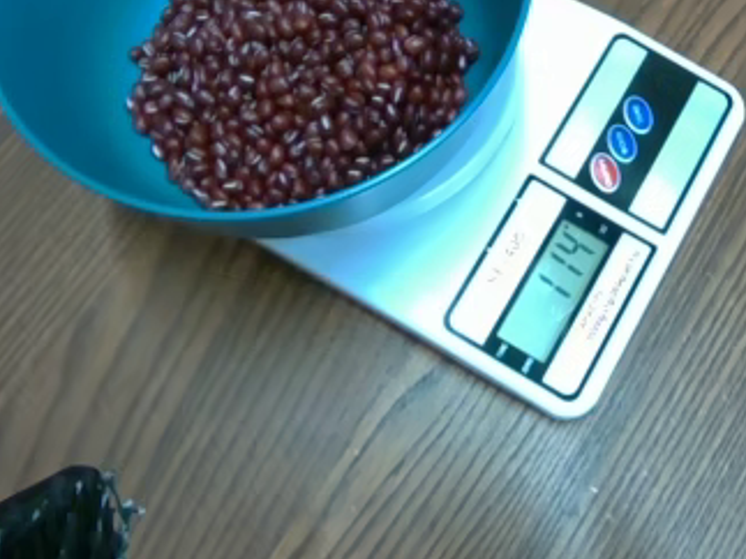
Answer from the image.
### what sideways move puts the gripper in line with the white plastic scale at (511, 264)? Answer in m. Round it.
0.01 m to the right

### What is the lateral distance, with direction, from the gripper tips to the display? Answer in m. Round it.
0.03 m to the right

### How much further along its pointing direction must the tool tip go to reach the level of the display? Answer in m. Round it.
roughly 0.18 m

